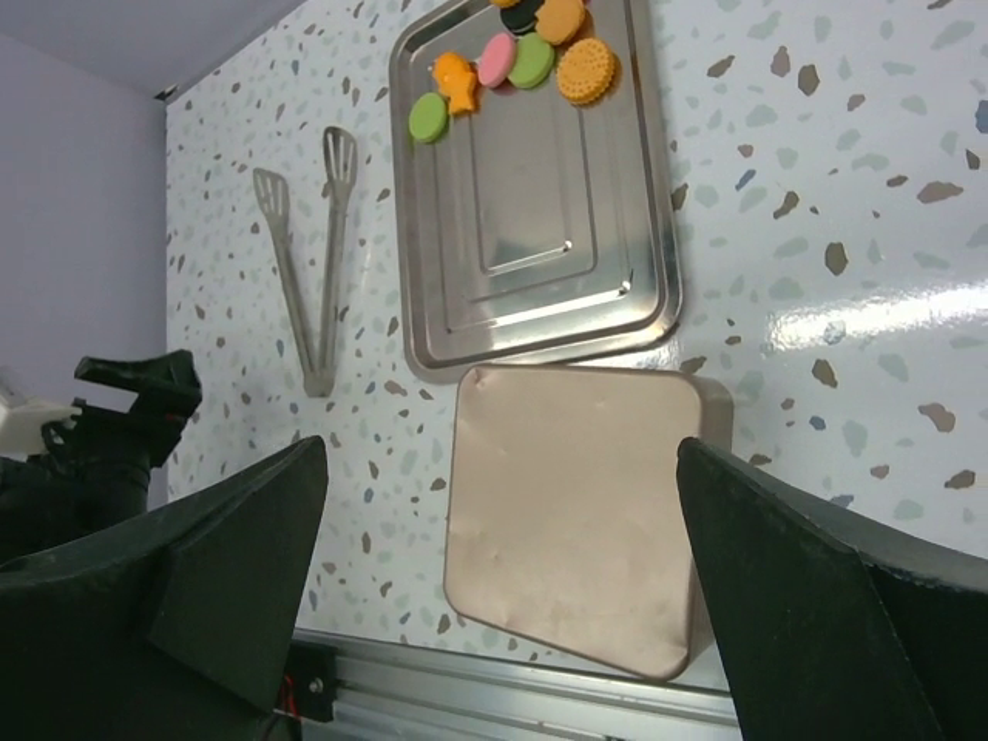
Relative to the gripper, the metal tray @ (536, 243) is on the right.
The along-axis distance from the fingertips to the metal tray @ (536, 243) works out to 321 millimeters.
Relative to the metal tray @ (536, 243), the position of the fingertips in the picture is lower.
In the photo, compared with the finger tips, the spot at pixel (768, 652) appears lower.
